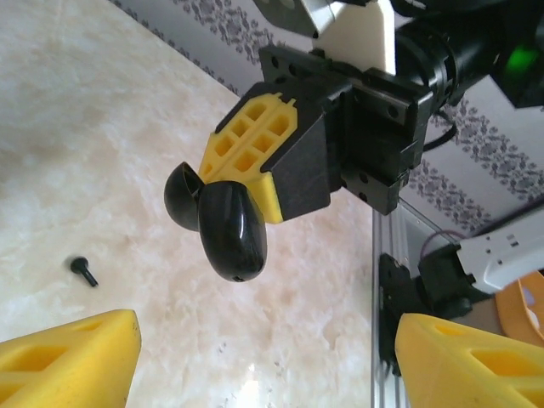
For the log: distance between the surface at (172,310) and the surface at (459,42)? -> Approx. 32.9 centimeters.
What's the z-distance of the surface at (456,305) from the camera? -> Approx. 43.9 centimeters.
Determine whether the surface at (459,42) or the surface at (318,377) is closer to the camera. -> The surface at (459,42).
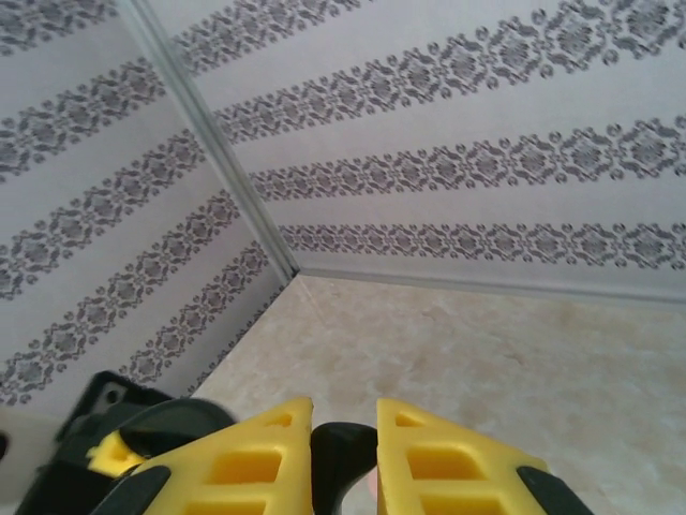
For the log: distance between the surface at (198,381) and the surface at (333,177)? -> Approx. 48.6 centimeters.
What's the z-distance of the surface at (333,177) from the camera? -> Approx. 74.3 centimeters.
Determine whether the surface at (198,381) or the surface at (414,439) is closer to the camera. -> The surface at (414,439).
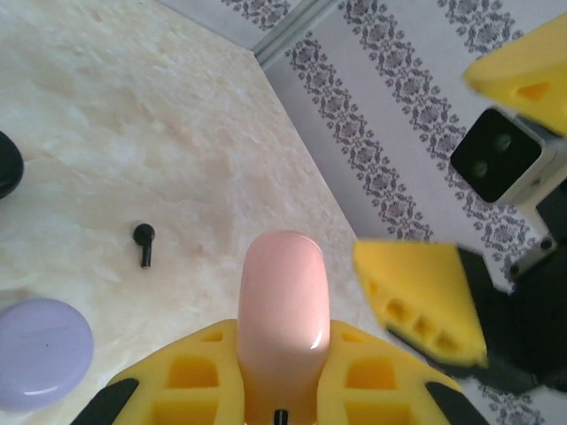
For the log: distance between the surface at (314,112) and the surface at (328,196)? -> Approx. 20.0 centimeters.
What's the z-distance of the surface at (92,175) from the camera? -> Approx. 24.7 centimeters.
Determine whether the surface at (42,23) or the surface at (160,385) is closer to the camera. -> The surface at (160,385).
